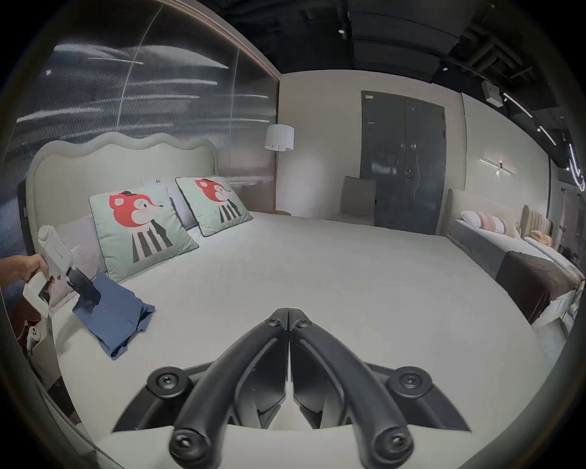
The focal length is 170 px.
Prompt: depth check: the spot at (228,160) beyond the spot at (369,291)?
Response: yes

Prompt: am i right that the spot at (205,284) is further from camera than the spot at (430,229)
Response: no

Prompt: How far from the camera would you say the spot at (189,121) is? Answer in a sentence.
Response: The spot at (189,121) appears at a camera distance of 1059 mm.

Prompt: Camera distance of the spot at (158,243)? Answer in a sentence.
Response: The picture puts the spot at (158,243) at a depth of 530 mm.

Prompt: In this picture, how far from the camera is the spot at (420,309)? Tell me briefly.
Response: The spot at (420,309) is at a depth of 364 mm.

